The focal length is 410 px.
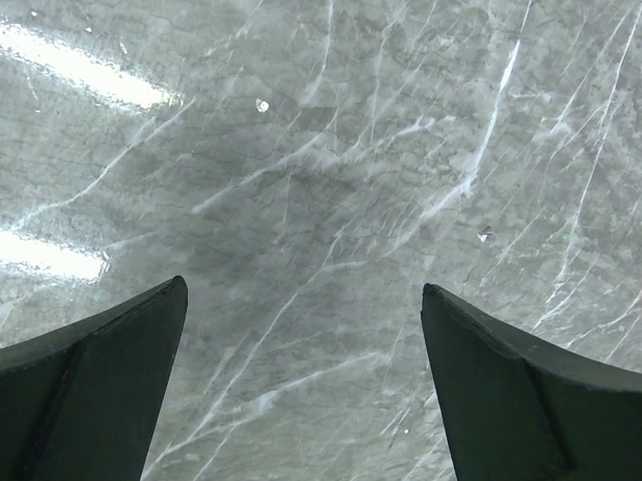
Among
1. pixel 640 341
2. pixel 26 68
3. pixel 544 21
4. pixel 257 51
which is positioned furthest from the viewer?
pixel 640 341

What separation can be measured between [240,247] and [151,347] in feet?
0.373

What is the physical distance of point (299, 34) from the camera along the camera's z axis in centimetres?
21.3

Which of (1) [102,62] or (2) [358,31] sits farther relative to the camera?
(2) [358,31]

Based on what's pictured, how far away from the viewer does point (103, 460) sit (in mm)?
94

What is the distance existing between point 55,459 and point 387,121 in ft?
0.719

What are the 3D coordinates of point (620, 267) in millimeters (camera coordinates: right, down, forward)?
(260, 24, 352)

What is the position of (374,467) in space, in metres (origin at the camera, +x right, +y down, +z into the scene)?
(0.041, 0.174, 0.309)

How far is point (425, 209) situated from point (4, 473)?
0.240 m

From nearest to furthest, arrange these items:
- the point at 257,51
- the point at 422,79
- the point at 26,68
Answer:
1. the point at 26,68
2. the point at 257,51
3. the point at 422,79

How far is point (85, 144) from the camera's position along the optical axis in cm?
19.1

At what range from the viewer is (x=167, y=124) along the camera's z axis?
7.94 inches

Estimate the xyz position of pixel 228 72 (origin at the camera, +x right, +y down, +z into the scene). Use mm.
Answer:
(-47, -85, 205)

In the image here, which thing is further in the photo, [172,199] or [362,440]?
[362,440]

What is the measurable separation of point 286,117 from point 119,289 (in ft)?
0.418

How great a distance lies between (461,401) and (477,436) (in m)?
0.012

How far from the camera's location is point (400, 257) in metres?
0.269

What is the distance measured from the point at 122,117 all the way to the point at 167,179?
3.5 cm

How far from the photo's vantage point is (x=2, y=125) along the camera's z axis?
17.8 cm

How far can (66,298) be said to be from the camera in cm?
20.5

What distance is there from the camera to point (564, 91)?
0.928ft

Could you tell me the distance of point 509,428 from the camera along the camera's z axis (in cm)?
8.0
